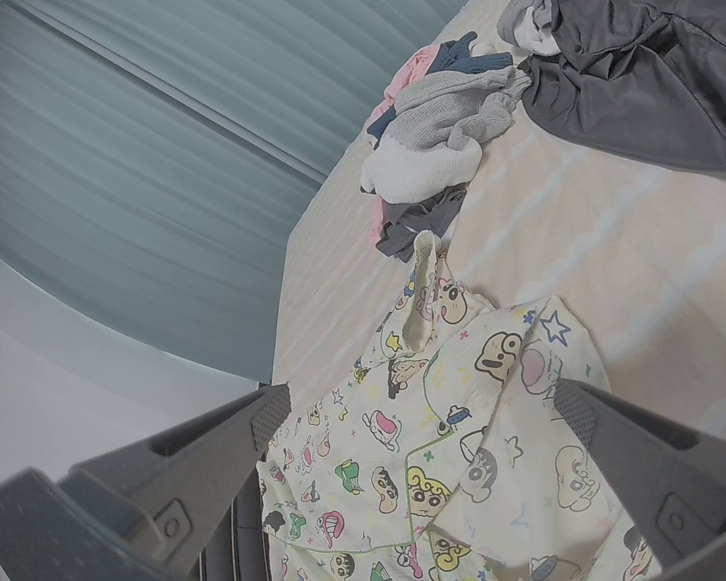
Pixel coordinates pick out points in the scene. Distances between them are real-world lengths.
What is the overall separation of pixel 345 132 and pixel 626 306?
1389 mm

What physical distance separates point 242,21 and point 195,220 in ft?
3.321

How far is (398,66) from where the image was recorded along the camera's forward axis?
1.082 metres

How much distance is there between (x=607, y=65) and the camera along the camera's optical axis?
0.153m

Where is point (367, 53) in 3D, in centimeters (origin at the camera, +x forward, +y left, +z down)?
(103.6, 2.4, -107.8)

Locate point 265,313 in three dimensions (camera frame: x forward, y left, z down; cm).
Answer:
(191.3, 65.8, 16.4)

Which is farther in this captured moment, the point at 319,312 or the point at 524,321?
the point at 319,312

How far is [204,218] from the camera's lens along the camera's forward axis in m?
1.432

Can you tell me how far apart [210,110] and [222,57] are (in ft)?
0.813

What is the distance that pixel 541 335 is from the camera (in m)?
0.188

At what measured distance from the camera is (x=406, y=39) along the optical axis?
39.53 inches

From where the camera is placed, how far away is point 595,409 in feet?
0.208

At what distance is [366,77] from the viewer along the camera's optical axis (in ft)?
3.632

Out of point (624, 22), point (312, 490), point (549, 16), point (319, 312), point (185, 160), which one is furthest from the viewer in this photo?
point (185, 160)

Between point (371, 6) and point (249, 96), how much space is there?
69.6cm

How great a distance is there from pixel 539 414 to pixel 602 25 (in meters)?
0.368

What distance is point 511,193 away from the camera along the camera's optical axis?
0.856ft

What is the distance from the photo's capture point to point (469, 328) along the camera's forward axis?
217 millimetres

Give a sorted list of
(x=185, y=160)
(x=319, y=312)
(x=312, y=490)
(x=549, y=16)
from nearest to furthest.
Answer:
(x=549, y=16)
(x=312, y=490)
(x=319, y=312)
(x=185, y=160)

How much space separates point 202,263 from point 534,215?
1765mm

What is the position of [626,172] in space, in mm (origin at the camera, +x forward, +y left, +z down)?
(152, -210, -90)

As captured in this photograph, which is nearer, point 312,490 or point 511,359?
point 511,359

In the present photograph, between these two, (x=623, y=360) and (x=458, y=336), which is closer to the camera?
(x=623, y=360)
